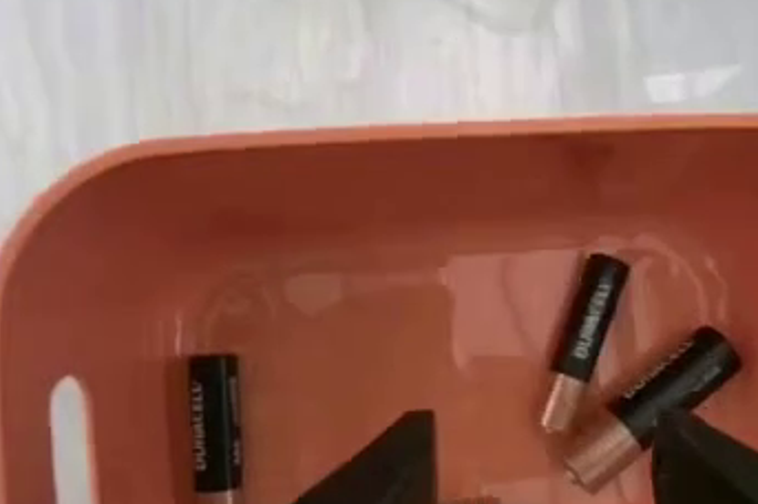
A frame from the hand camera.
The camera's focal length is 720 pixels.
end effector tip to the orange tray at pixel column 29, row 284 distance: 8 centimetres
